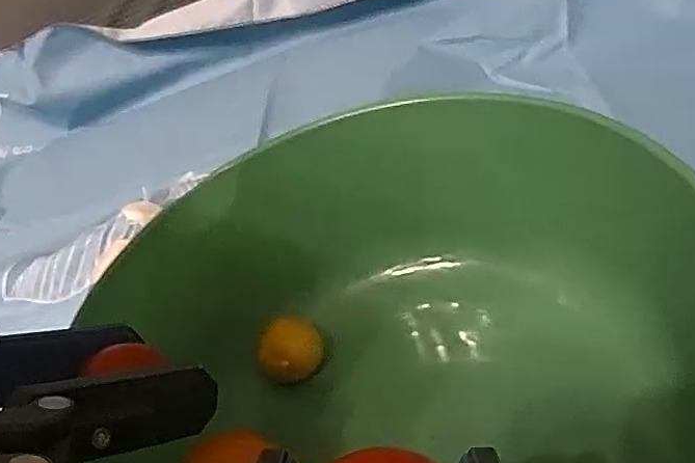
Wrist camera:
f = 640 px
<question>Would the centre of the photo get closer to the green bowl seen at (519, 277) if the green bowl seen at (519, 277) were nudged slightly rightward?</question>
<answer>No.</answer>
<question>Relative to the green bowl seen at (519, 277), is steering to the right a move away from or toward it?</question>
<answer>Toward.</answer>
